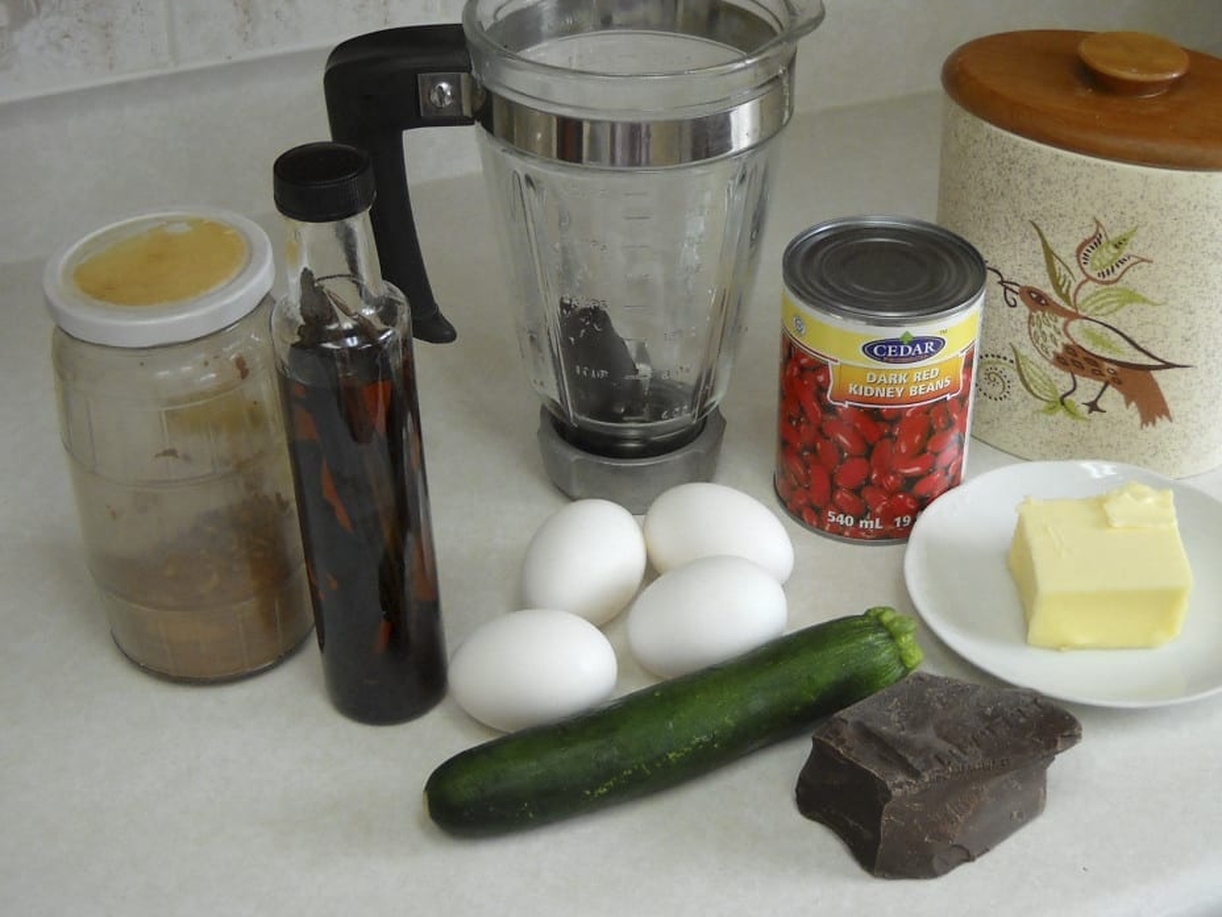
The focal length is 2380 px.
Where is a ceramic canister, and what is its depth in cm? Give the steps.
Location: (1117, 241)
Edge pixels: (1097, 34), (1141, 464)
Apparent size = √((1141 - 1097)² + (464 - 34)²) = 432 px
Real size ≈ 18.9 cm
Distance = focal length × real size / apparent size = 2380 × 18.9 / 432 = 104.1 cm
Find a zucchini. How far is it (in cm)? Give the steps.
Location: (672, 729)
Edge pixels: (429, 813), (914, 639)
Apparent size = √((914 - 429)² + (813 - 639)²) = 515 px
Real size ≈ 19.6 cm
Distance = focal length × real size / apparent size = 2380 × 19.6 / 515 = 90.6 cm
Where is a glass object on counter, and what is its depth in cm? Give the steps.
Location: (357, 442)
Edge pixels: (318, 142), (390, 721)
Apparent size = √((390 - 318)² + (721 - 142)²) = 583 px
Real size ≈ 22.0 cm
Distance = focal length × real size / apparent size = 2380 × 22.0 / 583 = 89.8 cm
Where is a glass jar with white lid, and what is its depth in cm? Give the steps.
Location: (181, 439)
Edge pixels: (145, 216), (217, 679)
Apparent size = √((217 - 145)² + (679 - 216)²) = 469 px
Real size ≈ 18.1 cm
Distance = focal length × real size / apparent size = 2380 × 18.1 / 469 = 91.9 cm
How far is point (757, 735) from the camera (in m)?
0.914
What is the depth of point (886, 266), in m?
1.024
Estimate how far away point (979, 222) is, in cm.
107.0
